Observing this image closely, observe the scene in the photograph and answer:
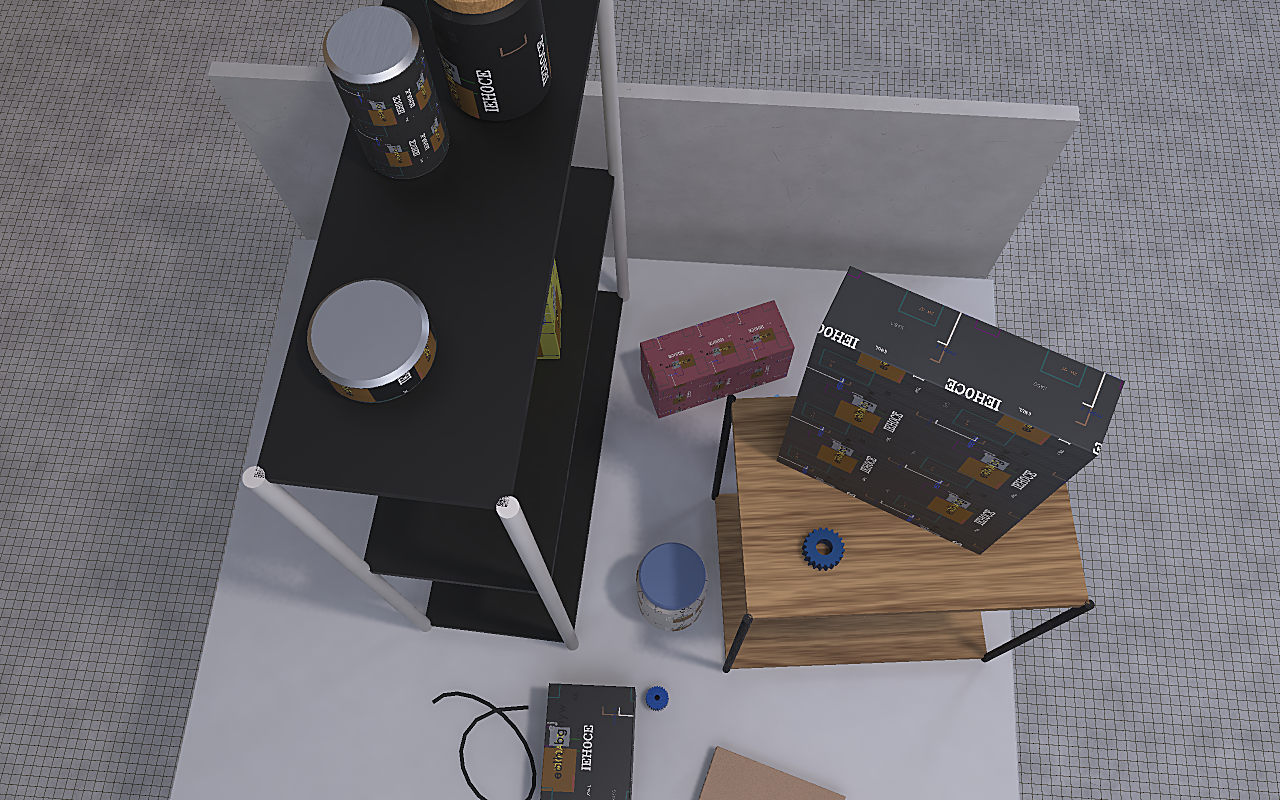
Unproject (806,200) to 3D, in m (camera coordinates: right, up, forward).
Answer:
(0.213, 0.255, 1.374)

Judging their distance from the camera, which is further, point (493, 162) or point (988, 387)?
point (493, 162)

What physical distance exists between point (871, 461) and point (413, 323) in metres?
0.399

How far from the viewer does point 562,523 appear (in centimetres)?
132.3

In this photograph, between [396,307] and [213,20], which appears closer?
[396,307]

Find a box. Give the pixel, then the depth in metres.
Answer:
(941, 413), 0.765 metres

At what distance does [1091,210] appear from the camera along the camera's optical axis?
2385 mm

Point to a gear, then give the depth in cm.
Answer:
(653, 695), 123.5 cm

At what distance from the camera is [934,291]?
4.738 ft

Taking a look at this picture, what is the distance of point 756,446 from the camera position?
3.334 feet

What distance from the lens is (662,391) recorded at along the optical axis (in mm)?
1300

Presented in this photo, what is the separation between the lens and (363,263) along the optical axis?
0.803 metres

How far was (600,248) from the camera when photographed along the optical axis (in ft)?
3.722

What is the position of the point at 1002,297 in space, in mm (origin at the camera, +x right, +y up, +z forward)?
(779, 220, 2309)

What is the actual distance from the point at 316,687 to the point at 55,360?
1407mm

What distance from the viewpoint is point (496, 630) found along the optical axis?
127.6cm

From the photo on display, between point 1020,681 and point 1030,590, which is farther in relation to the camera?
point 1020,681

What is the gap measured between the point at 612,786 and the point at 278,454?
1.927 ft

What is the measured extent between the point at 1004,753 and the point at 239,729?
0.882m
